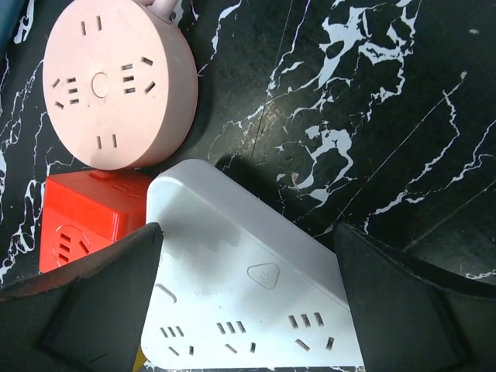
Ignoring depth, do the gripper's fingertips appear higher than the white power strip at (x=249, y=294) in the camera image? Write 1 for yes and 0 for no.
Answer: 1
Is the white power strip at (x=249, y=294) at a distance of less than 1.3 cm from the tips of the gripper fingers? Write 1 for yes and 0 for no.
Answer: 0
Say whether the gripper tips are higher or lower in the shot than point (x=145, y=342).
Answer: higher
